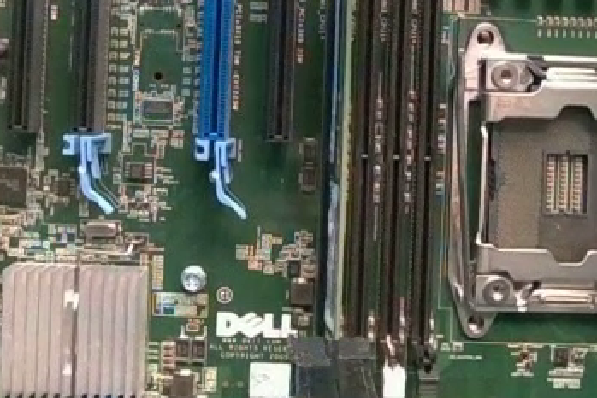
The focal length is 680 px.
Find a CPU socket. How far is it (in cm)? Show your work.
Location: (567, 193)
Edges: (569, 311), (577, 56)
Size in the image = √((577 - 569)² + (311 - 56)²) = 255 px
Physical size ≈ 8.4 cm
Distance = focal length · physical size / size in the image = 680 · 8.4 / 255 = 22.4 cm
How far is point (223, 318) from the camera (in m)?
0.22
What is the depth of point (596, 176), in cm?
22.2
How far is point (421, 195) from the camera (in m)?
0.22
